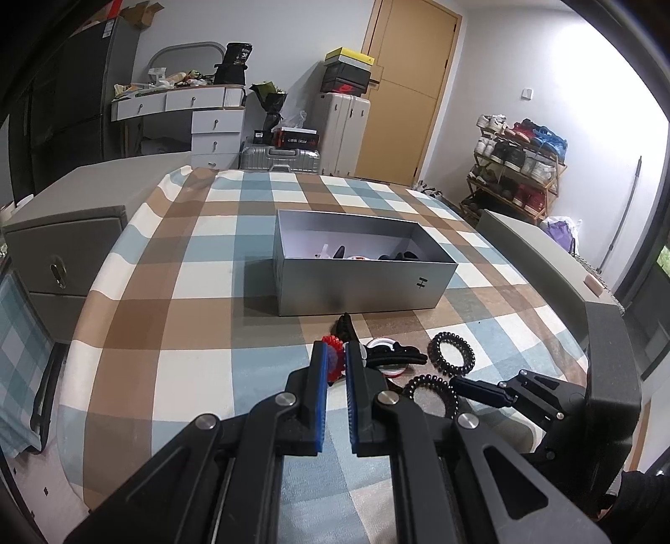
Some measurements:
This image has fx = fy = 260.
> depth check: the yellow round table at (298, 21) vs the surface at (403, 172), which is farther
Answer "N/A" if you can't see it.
N/A
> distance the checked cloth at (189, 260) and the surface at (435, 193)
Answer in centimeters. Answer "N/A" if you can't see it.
218.7 cm.
